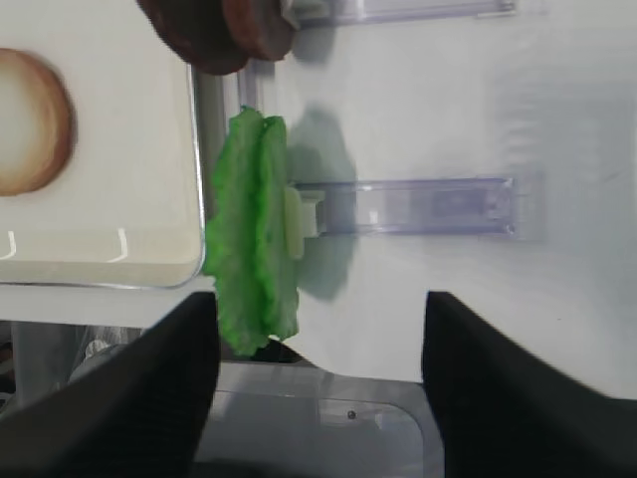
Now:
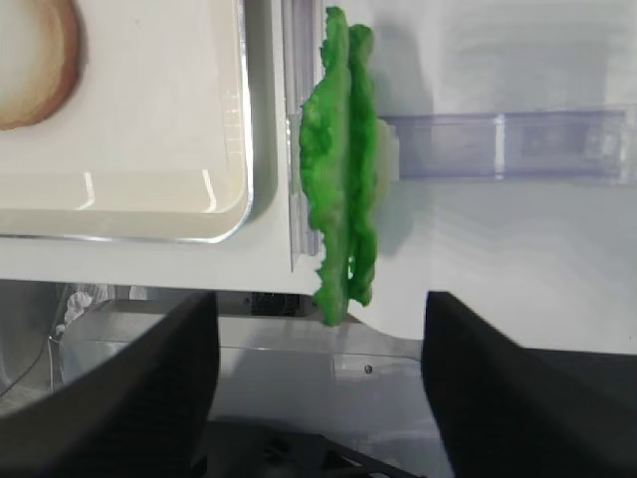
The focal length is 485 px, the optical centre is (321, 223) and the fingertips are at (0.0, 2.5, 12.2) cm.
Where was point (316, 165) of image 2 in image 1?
[207, 227]
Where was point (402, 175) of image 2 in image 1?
[326, 232]
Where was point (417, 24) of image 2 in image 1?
[340, 110]
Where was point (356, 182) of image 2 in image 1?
[250, 239]
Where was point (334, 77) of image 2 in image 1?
[226, 162]
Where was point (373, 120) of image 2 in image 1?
[266, 192]
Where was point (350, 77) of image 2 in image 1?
[247, 160]
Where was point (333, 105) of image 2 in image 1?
[221, 182]
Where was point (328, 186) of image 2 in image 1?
[216, 243]
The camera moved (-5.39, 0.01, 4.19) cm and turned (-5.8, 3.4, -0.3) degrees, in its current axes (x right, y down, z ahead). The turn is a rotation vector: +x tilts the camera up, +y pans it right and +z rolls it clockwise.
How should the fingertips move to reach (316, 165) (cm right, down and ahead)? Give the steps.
In image 1: (207, 227)
Lens distortion: small
Without the rotation = (207, 227) rotated by (5.8, -3.4, 0.3) degrees = (176, 177)
Shift in x = 176 − 316 = -140 px
Pixels from centre = 176 − 321 = -145 px
Depth = (focal length × move right − pixels from centre × move ahead) ÷ shift = (485 × (-5.39) − (-145) × 4.19) ÷ (-140) = (-2614.15 − (-607.55)) ÷ (-140) = -2006.6 ÷ (-140) = 14.3 cm
Right of the camera = (x − centre x) × depth ÷ focal length = (316 − 321) × 14.3 ÷ 485 = -0.1 cm
Down from the camera = (y − centre y) × depth ÷ focal length = (165 − 223) × 14.3 ÷ 485 = -1.7 cm
Offset = (right, down, depth) − fingertips = (-0.1, -1.7, 14.3) − (0.0, 2.5, 12.2) = (-0.1, -4.2, 2.1) cm
Between the fingers? no
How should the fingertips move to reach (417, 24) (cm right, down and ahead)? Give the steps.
In image 1: (340, 110)
Lens distortion: small
Without the rotation = (340, 110) rotated by (5.8, -3.4, 0.3) degrees = (312, 57)
Shift in x = 312 − 417 = -105 px
Pixels from centre = 312 − 321 = -9 px
Depth = (focal length × move right − pixels from centre × move ahead) ÷ shift = (485 × (-5.39) − (-9) × 4.19) ÷ (-105) = (-2614.15 − (-37.71)) ÷ (-105) = -2576.44 ÷ (-105) = 24.5 cm
Right of the camera = (x − centre x) × depth ÷ focal length = (417 − 321) × 24.5 ÷ 485 = 4.8 cm
Down from the camera = (y − centre y) × depth ÷ focal length = (24 − 223) × 24.5 ÷ 485 = -10.1 cm
Offset = (right, down, depth) − fingertips = (4.8, -10.1, 24.5) − (0.0, 2.5, 12.2) = (4.8, -12.6, 12.3) cm
Between the fingers? no
